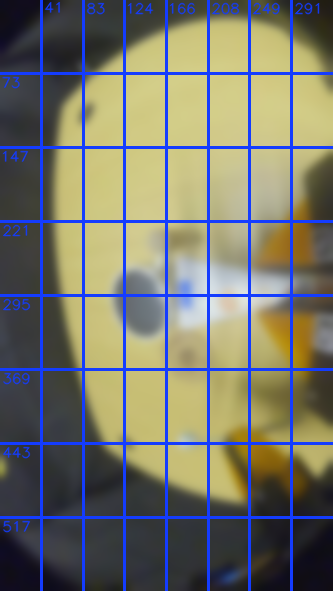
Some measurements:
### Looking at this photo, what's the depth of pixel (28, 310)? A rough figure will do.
17 in

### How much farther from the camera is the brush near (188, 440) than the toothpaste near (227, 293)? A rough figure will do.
2 in

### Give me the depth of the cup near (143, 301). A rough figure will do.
10 in

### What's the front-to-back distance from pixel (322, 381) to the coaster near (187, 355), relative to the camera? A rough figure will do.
9 in

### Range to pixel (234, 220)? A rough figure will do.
9 in

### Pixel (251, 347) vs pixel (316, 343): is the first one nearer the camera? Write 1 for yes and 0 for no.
0

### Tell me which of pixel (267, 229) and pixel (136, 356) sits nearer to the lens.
pixel (267, 229)

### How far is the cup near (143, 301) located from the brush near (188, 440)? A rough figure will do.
6 in

